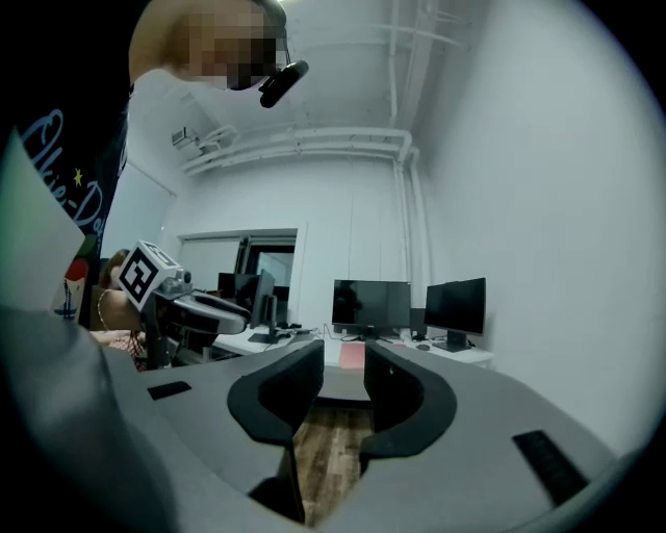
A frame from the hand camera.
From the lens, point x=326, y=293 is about 4.9 ft away.
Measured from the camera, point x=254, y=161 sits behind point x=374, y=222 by 1.3 ft.
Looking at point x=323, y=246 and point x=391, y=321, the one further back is point x=323, y=246.
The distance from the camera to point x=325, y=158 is 6.2 ft.
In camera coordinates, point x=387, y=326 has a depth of 3.8 ft.
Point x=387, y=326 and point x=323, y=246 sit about 3.2 ft from each other.
